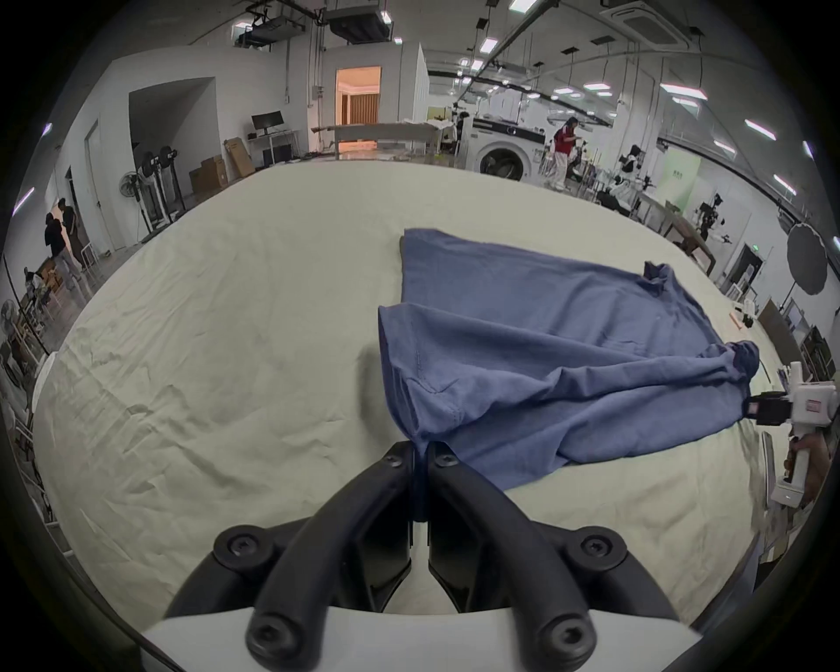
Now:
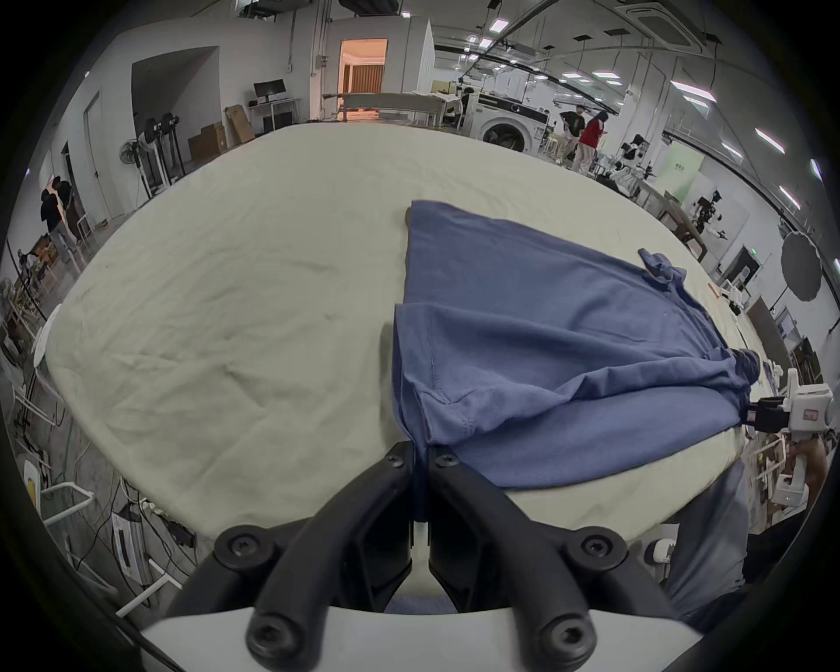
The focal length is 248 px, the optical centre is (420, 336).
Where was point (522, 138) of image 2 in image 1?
[520, 162]
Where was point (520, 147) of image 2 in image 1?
[518, 173]
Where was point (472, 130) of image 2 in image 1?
[468, 157]
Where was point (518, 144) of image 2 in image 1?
[516, 169]
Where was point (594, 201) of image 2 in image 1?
[609, 241]
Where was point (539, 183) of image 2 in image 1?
[546, 230]
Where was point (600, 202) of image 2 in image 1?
[615, 241]
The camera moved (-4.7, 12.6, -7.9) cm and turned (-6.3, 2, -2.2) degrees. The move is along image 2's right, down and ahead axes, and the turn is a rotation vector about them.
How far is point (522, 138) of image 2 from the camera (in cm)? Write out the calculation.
In image 1: (520, 162)
Lens distortion: too large to triangulate
Depth by eye ≈ 150.0 cm
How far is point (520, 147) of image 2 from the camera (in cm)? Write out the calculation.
In image 1: (518, 173)
Lens distortion: too large to triangulate
Depth by eye ≈ 158.5 cm
